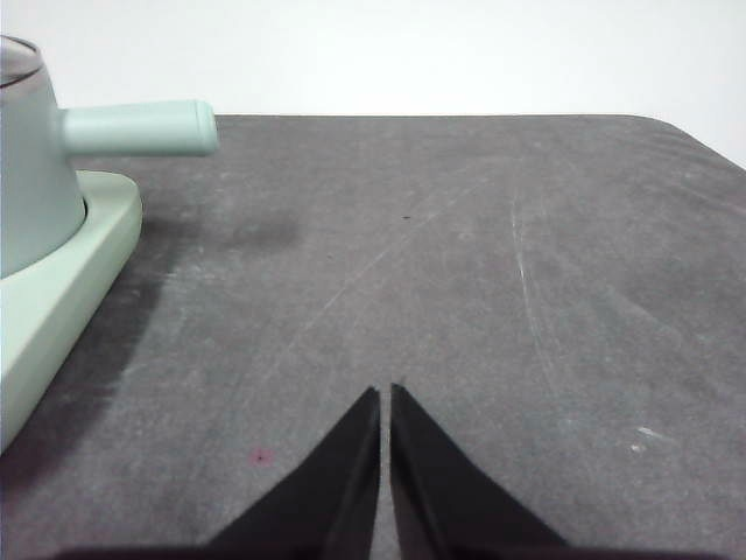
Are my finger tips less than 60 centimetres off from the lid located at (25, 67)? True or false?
true
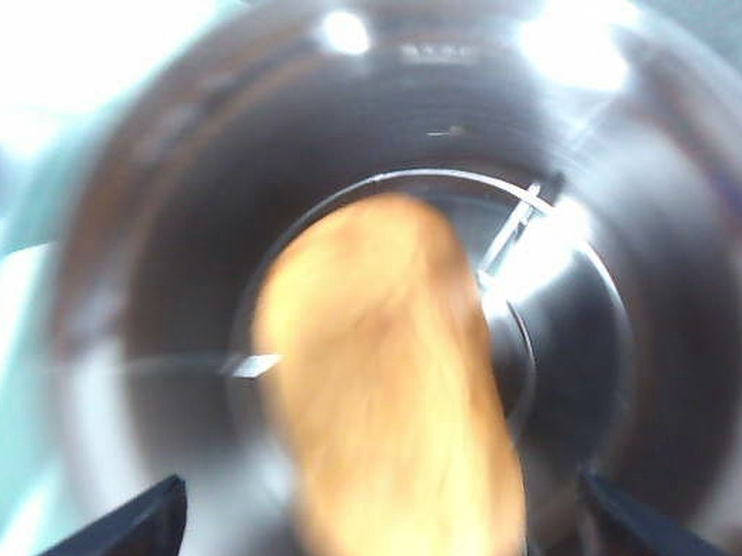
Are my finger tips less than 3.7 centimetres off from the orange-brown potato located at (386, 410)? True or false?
true
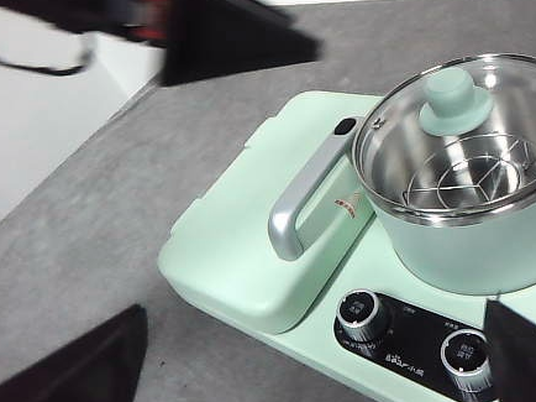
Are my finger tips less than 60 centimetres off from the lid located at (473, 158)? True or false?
true
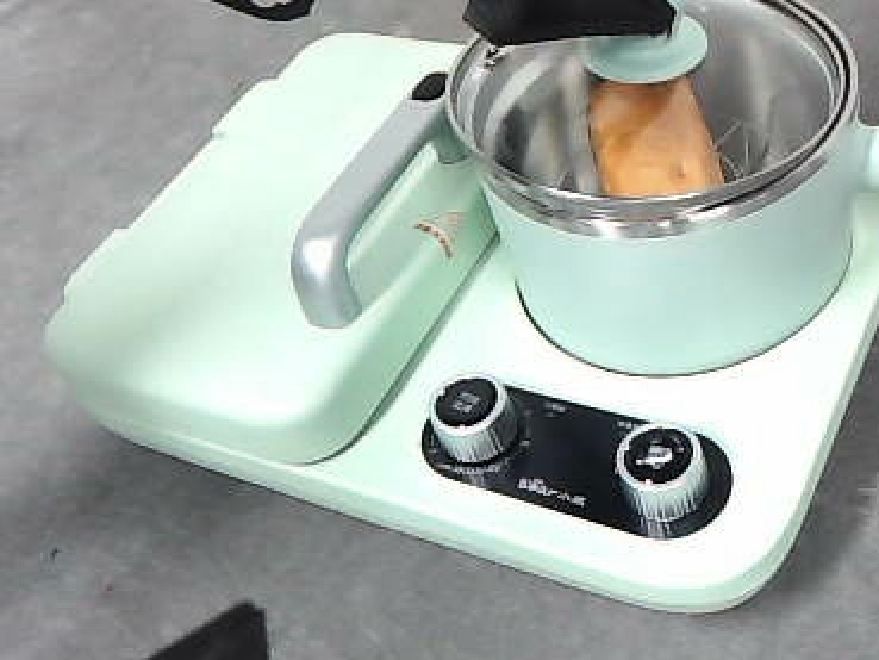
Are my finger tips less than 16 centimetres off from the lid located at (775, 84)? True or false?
false
